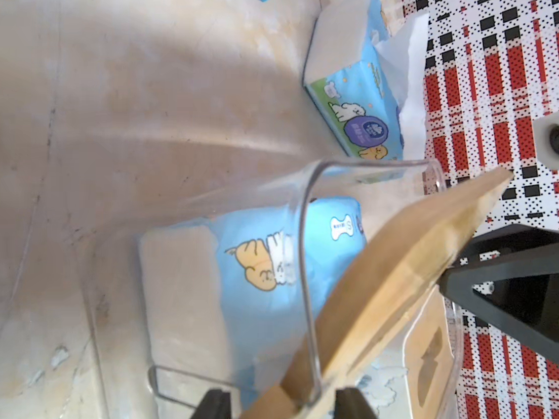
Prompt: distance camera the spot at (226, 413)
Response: 3.4 in

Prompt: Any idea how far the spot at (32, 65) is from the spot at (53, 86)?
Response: 0.4 in

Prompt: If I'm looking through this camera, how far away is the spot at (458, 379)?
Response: 26.4 in

